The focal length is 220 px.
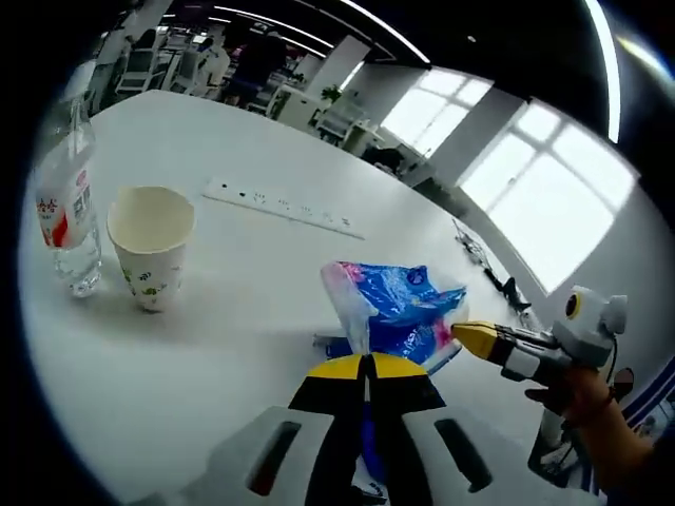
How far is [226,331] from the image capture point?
0.518 feet

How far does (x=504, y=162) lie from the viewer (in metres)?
2.031

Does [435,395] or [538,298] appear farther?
[538,298]

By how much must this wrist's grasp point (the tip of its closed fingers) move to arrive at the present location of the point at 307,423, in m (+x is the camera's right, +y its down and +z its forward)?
(-0.014, 0.000, -0.069)

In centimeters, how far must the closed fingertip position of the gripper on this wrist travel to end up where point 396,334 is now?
3.2

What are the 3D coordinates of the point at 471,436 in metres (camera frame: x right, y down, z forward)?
(0.033, 0.052, 0.044)

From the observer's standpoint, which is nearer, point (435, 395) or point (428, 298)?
point (435, 395)

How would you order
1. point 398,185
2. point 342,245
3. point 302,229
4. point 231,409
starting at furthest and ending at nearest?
1. point 398,185
2. point 342,245
3. point 302,229
4. point 231,409

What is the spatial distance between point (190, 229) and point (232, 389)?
12.0 cm

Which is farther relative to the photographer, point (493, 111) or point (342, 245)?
point (493, 111)

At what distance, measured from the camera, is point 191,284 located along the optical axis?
0.533 feet

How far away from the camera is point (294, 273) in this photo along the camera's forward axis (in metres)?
0.255

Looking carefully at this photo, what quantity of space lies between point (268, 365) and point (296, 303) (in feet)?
0.260

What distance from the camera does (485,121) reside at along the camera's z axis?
217.8cm

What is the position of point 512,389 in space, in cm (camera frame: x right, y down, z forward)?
(34.5, 29.3, 35.8)

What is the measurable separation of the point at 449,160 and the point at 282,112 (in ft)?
7.377

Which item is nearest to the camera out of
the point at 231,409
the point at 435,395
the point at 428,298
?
the point at 435,395

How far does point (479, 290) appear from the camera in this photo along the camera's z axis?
65.2 centimetres

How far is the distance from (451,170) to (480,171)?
39.3 centimetres

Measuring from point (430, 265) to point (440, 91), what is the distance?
391.5 cm

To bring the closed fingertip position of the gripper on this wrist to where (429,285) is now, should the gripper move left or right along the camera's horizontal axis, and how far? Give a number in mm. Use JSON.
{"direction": "right", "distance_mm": 68}

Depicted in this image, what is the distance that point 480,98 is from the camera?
227.6 cm

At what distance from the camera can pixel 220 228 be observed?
228mm

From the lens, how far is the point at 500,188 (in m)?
2.071

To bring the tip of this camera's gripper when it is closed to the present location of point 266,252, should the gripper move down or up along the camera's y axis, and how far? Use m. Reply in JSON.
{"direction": "up", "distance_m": 0.060}

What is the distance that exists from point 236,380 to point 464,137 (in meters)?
3.252

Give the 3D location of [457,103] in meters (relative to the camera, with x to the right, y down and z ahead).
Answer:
(1.500, -2.434, 2.593)
